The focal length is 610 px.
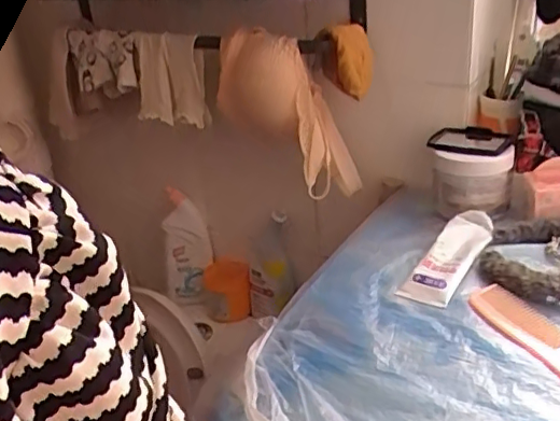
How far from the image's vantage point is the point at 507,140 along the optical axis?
0.79 m

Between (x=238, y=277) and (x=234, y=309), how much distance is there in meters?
0.07

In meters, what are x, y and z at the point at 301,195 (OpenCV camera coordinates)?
(0.034, -0.025, 0.990)

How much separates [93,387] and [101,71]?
936 millimetres

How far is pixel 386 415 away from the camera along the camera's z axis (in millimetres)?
544

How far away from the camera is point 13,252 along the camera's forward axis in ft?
0.67

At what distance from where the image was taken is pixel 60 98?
114.7 centimetres

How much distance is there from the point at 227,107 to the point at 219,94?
0.02 metres

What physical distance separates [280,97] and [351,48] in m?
0.13

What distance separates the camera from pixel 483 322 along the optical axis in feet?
1.99

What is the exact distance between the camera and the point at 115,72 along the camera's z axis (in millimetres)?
1041

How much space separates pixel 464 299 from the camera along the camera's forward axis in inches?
25.34

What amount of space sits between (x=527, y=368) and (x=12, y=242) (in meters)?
0.49

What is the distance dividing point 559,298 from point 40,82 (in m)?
0.98

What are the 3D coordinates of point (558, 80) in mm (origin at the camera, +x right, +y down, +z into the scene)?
(330, -154, 720)

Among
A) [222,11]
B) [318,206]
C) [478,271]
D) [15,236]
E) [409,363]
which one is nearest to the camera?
[15,236]

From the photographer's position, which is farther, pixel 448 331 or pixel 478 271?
pixel 478 271

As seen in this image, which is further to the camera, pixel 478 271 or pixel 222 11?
pixel 222 11

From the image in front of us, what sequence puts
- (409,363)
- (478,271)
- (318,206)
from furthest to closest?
(318,206) > (478,271) > (409,363)

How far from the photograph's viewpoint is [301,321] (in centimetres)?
65.5

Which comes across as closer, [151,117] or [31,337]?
[31,337]

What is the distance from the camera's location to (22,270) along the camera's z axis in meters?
0.20

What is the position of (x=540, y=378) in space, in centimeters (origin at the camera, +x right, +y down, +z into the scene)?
(23.2, 15.0, 54.1)
